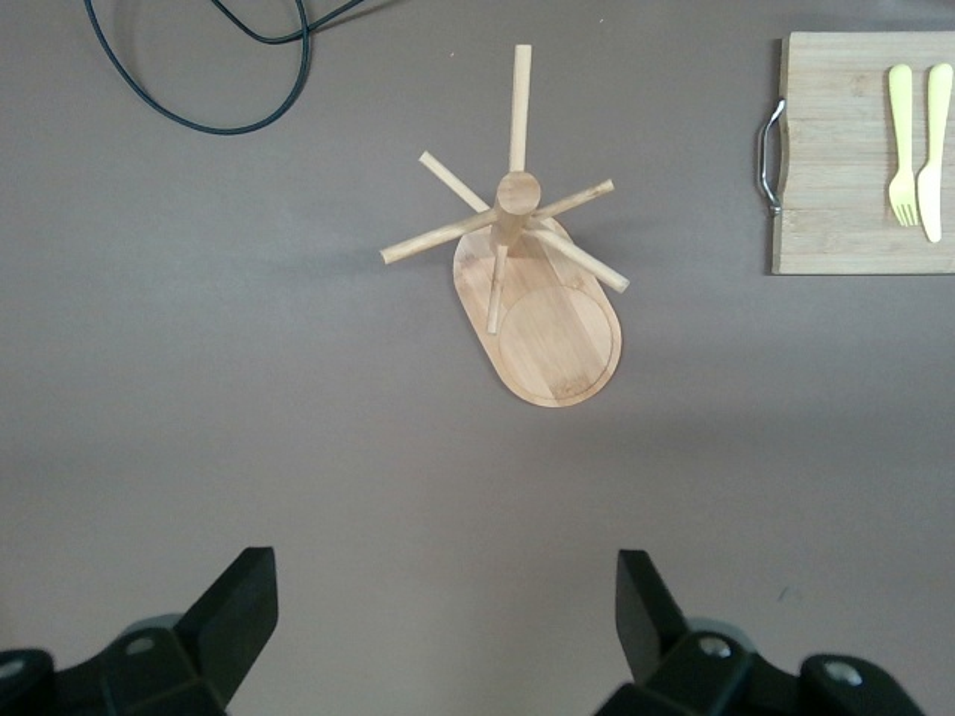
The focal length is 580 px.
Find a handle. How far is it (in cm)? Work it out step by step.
Pixel: (900, 75)
Endpoints: (899, 64), (899, 164)
Apparent size = 164 - 64 = 100 px
True size ≈ 9.7 cm
Depth = focal length * true size / apparent size = 580 * 9.7 / 100 = 56.3 cm
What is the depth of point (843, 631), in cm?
65.7
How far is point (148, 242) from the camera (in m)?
0.602
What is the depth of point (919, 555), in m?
0.649
